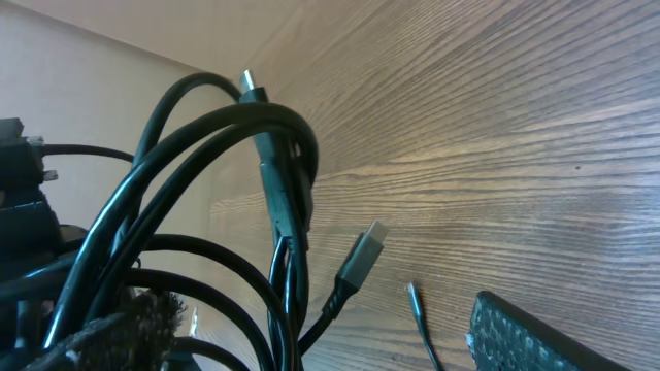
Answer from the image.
What depth would a depth sensor at the camera report for the spot at 92,27? (in centimeters) Roughly is fine. -> 82 cm
quick check: the spot at 537,100 or the spot at 385,108 closer to cam? -> the spot at 537,100
What depth would a depth sensor at the camera report for the spot at 120,47? (in centimeters) Roughly is fine. -> 90 cm
dist the spot at 120,47 to the spot at 530,74? (in centimeters) Roughly is fine. -> 100 cm
How much distance lies between the spot at 92,27 and the spot at 507,273, point to point? (in centimeters) Roughly is fine. -> 102 cm
Measure how far the spot at 443,309 and the spot at 537,100 are from each other. (in centimeters) Roughly is fine. -> 18 cm
How far does the camera sit from the spot at 507,273? (in centimeters) Roughly is fine. -> 24 cm
Give me the range from the camera to the spot at 530,74. (in centimeters) Roughly is fine. -> 25 cm
